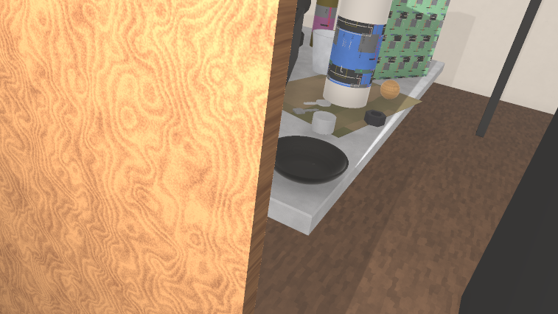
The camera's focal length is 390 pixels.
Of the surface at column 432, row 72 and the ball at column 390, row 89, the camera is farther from the surface at column 432, row 72.
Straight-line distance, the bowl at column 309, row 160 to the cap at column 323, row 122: 9.6 centimeters.
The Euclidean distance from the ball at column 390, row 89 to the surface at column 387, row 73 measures 16.4 centimeters.
